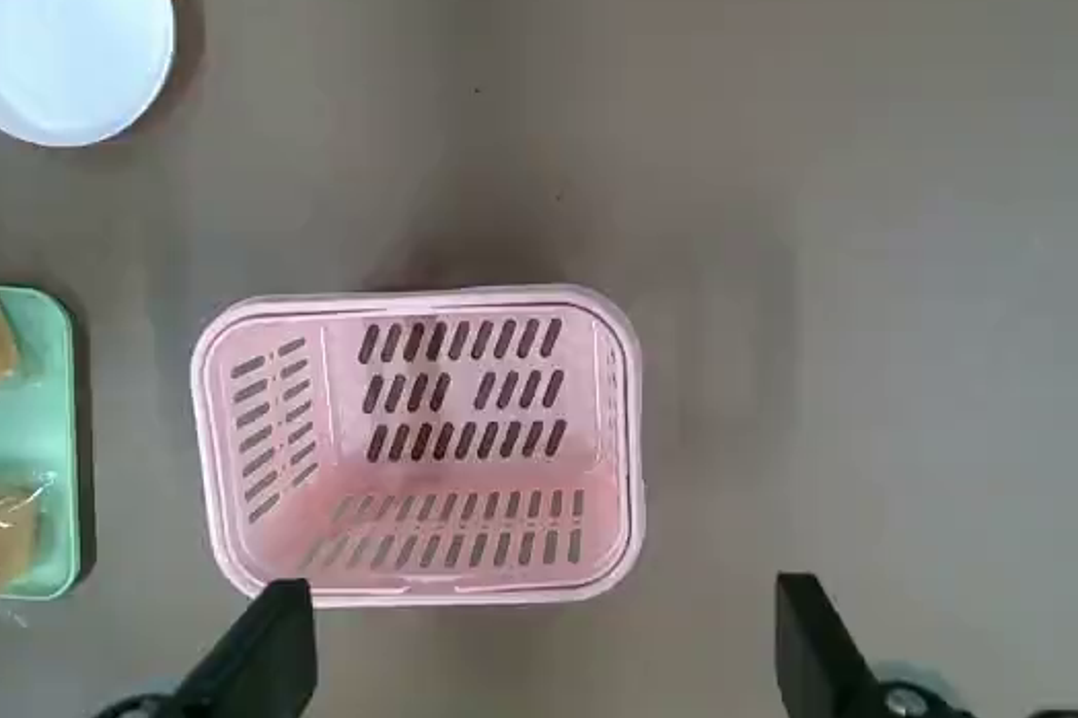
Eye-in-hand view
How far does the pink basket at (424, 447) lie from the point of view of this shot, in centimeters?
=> 64.5 centimeters
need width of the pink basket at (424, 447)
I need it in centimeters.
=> 19.2 centimeters
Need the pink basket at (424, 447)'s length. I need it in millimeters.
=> 273 millimeters
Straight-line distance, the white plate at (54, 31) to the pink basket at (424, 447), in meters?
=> 0.426 meters
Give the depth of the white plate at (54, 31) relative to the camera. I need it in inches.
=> 23.7 inches
